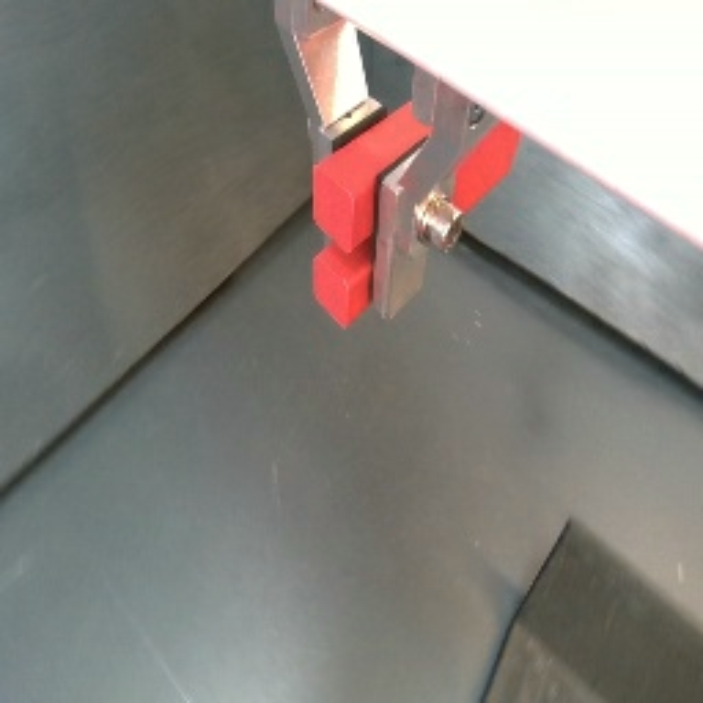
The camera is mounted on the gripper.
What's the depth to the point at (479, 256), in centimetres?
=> 29 cm
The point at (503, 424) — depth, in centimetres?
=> 23 cm
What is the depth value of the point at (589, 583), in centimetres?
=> 17 cm
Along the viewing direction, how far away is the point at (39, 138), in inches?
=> 8 in
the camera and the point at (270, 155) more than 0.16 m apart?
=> Yes
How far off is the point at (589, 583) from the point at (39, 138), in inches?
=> 11 in
